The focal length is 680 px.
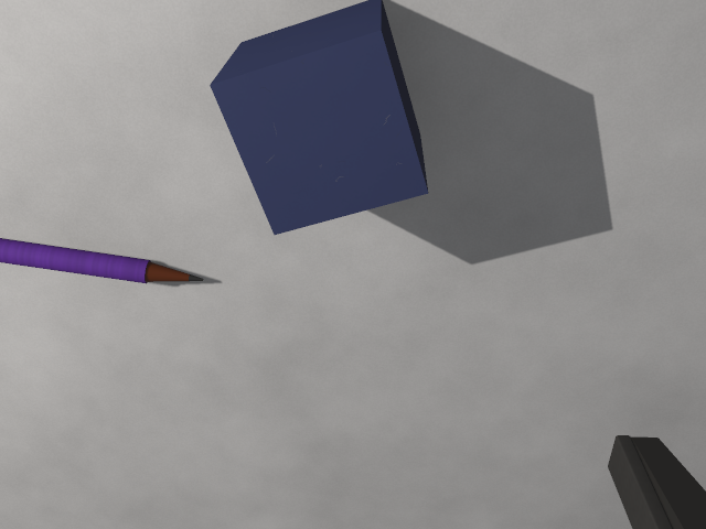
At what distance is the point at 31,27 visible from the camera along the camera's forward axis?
23.6cm

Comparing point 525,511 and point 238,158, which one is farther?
point 525,511

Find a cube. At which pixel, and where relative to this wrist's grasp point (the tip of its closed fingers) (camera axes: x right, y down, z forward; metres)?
(323, 118), offset (0.001, -0.070, 0.088)

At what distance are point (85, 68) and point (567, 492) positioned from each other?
0.962 feet

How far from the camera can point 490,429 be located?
0.326m

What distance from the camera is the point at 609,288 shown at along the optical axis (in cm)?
28.2

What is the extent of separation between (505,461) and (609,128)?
17.2 cm

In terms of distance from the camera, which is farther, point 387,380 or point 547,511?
point 547,511

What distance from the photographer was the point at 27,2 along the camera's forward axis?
0.761 ft

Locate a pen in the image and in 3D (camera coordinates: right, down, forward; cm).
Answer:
(88, 262), at (-10.6, -0.1, 27.5)

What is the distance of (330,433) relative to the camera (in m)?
0.331

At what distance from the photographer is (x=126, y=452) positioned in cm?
34.3

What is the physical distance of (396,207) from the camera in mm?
267

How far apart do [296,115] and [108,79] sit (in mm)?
89

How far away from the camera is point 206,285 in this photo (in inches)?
11.38

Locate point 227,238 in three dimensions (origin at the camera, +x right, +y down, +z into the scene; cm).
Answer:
(-5.1, -1.0, 27.7)

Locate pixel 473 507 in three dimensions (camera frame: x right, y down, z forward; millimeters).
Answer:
(63, 126, 355)

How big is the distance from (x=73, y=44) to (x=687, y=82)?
214mm
